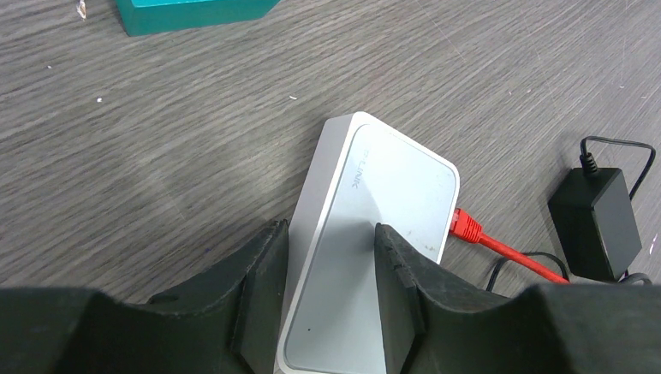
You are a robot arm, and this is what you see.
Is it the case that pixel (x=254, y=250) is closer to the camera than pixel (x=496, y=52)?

Yes

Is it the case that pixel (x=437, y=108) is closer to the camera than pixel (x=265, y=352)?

No

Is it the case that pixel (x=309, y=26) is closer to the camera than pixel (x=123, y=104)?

No

